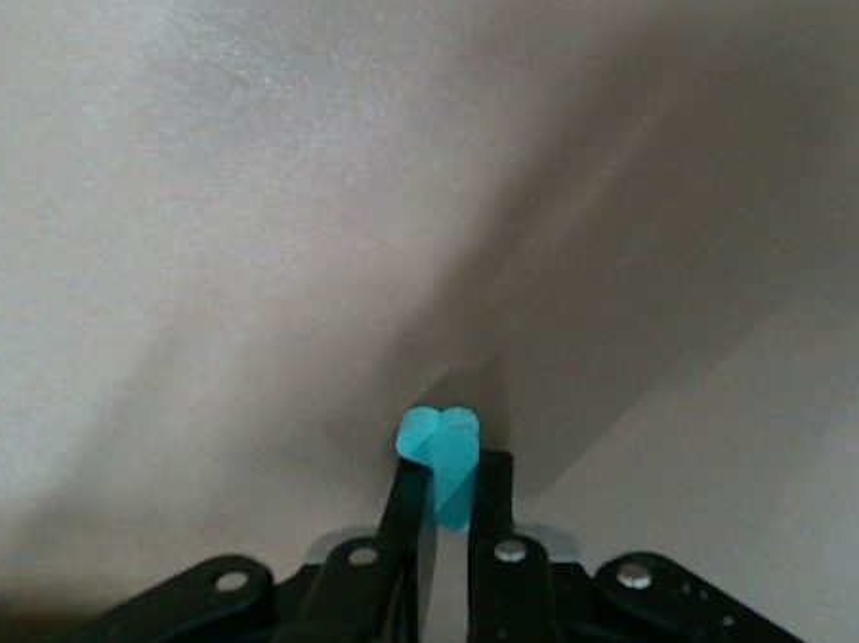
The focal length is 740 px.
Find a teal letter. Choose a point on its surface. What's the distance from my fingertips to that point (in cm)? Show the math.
Where the fingertips would meet: at (453, 495), depth: about 16.4 cm
Teal letter: at (439, 443), depth: about 14.9 cm
Ahead = object depth - fingertip depth = 14.9 - 16.4 = -1.5 cm
Right of the fingertips: about -0.2 cm
Down from the fingertips: about -1.6 cm
Total distance = sqrt(ahead^2 + right^2 + down^2) = sqrt((-1.5)^2 + (-0.2)^2 + (-1.6)^2) = 2.2 cm
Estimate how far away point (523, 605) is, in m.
0.100
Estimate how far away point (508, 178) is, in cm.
13.8
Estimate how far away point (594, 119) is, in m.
0.136
